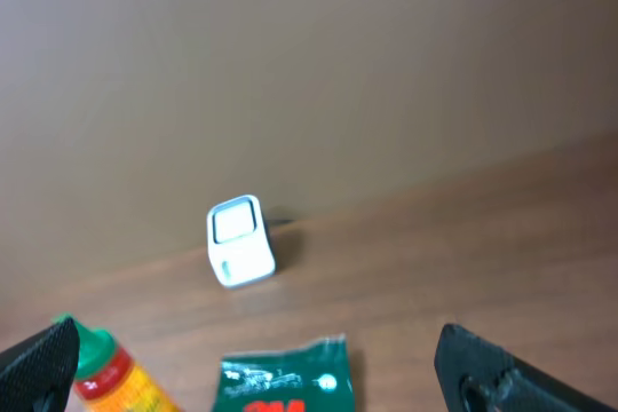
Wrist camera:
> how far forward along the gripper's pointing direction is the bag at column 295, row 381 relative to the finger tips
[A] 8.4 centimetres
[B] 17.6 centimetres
B
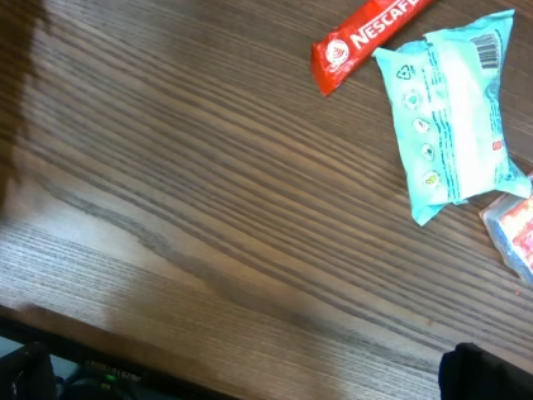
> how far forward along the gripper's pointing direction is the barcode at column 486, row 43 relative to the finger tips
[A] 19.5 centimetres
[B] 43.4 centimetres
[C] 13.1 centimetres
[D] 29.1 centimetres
A
